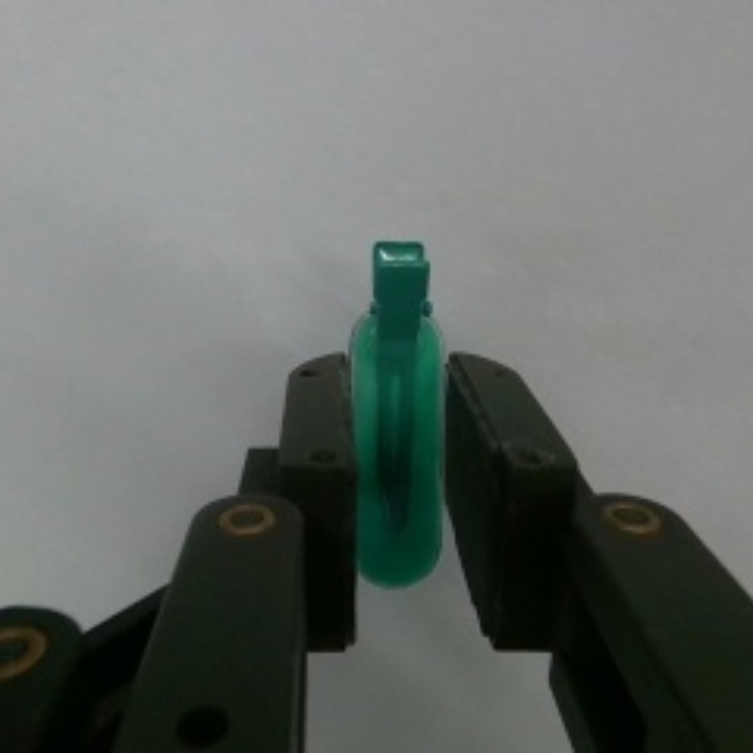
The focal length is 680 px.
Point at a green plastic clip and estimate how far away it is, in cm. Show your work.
Location: (396, 337)
Opposite edges: (396, 243), (396, 585)
Apparent span = 585 - 243 = 342 px
Real span ~ 4.8 cm
Depth = focal length * real span / apparent span = 680 * 4.8 / 342 = 9.5 cm
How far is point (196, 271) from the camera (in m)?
0.136
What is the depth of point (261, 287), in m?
0.135
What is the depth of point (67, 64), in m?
0.135
